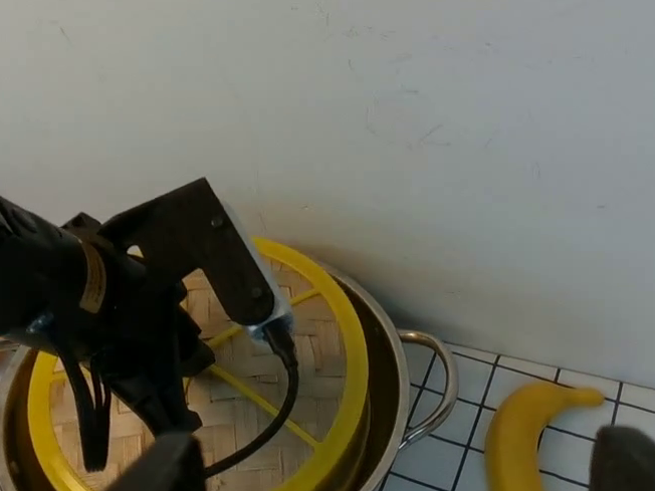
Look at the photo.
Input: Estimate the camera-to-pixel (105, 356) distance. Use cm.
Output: 45.5 centimeters
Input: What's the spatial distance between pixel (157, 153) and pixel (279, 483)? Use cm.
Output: 27.9 centimeters
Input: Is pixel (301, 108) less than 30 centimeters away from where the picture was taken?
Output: no
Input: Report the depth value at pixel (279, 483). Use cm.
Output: 54.9 centimeters
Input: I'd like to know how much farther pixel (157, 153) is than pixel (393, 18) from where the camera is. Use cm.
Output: 14.9 centimeters
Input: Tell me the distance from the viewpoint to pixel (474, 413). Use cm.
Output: 68.5 centimeters
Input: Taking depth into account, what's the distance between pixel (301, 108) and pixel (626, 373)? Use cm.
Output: 32.4 centimeters
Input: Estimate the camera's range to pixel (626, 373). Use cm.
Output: 69.9 centimeters
